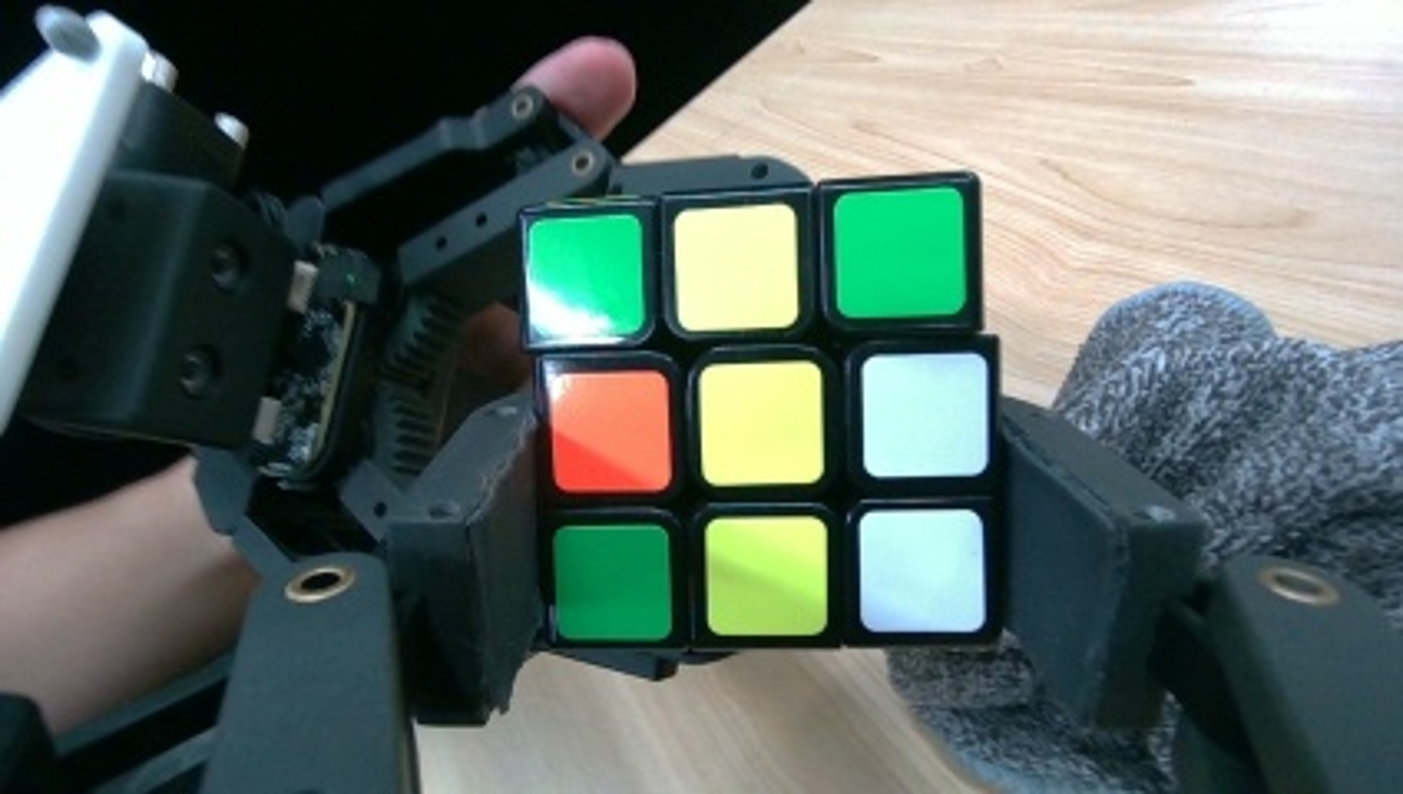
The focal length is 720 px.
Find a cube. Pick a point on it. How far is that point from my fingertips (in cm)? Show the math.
Where the fingertips would meet: pixel (756, 438), depth ≈ 11.2 cm
Cube: pixel (762, 411), depth ≈ 8.6 cm
Ahead = object depth - fingertip depth = 8.6 - 11.2 = -2.6 cm
Right of the fingertips ≈ -0.1 cm
Down from the fingertips ≈ -0.5 cm
Total distance = √(ahead² + right² + down²) = √((-2.6)² + (-0.1)² + (-0.5)²) = 2.6 cm
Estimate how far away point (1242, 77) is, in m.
0.280
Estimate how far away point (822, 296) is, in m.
0.085
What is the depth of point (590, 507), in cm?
8.9
